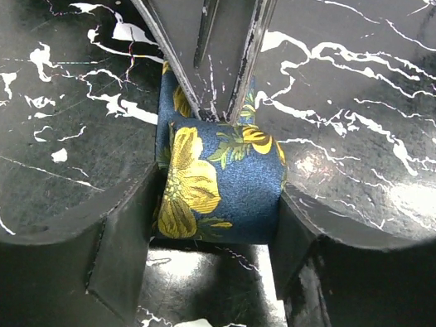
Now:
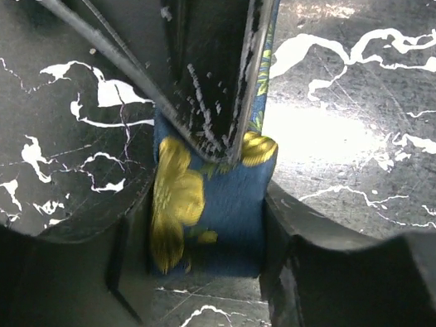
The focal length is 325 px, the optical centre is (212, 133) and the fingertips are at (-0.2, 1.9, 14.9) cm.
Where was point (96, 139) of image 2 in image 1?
[103, 59]
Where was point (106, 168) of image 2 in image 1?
[105, 82]
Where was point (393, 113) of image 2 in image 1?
[343, 96]
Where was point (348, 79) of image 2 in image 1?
[310, 67]
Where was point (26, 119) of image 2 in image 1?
[45, 31]
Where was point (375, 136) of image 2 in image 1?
[331, 108]
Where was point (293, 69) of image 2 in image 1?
[270, 51]
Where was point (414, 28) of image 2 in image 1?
[353, 48]
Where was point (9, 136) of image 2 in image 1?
[24, 39]
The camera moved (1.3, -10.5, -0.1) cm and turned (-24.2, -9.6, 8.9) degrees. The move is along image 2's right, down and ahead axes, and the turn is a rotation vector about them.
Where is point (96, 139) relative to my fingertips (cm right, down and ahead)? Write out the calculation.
Match in image 1: (103, 59)
Lens distortion: small
With the camera's turn undone = (103, 59) rotated by (24.2, 9.6, -8.9) degrees = (123, -85)
Parallax in y = -85 − 139 = -224 px
Pixels from centre = -85 − 133 = -218 px
Depth = (focal length × move down − pixels from centre × move ahead) / parallax = (325 × (-10.5) − (-218) × (-0.1)) / (-224) = (-3412.5 − 21.8) / (-224) = -3434.3 / (-224) = 15.3 cm
Right of the camera = (x − centre x) × depth / focal length = (96 − 212) × 15.3 / 325 = -5.5 cm
Down from the camera = (y − centre y) × depth / focal length = (139 − 133) × 15.3 / 325 = 0.3 cm
From the fingertips = (right, down, depth) − fingertips = (-5.5, 0.3, 15.3) − (-0.2, 1.9, 14.9) = (-5.3, -1.6, 0.4) cm
Between the fingers? no
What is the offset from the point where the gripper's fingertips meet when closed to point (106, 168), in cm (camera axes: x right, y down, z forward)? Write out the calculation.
Match in image 1: (105, 82)
Lens distortion: small
With the camera's turn undone = (105, 82) rotated by (24.2, 9.6, -8.9) degrees = (132, -56)
Parallax in y = -56 − 168 = -224 px
Pixels from centre = -56 − 133 = -189 px
Depth = (focal length × move down − pixels from centre × move ahead) / parallax = (325 × (-10.5) − (-189) × (-0.1)) / (-224) = (-3412.5 − 18.9) / (-224) = -3431.4 / (-224) = 15.3 cm
Right of the camera = (x − centre x) × depth / focal length = (106 − 212) × 15.3 / 325 = -5.0 cm
Down from the camera = (y − centre y) × depth / focal length = (168 − 133) × 15.3 / 325 = 1.6 cm
From the fingertips = (right, down, depth) − fingertips = (-5.0, 1.6, 15.3) − (-0.2, 1.9, 14.9) = (-4.8, -0.3, 0.4) cm
Between the fingers? maybe
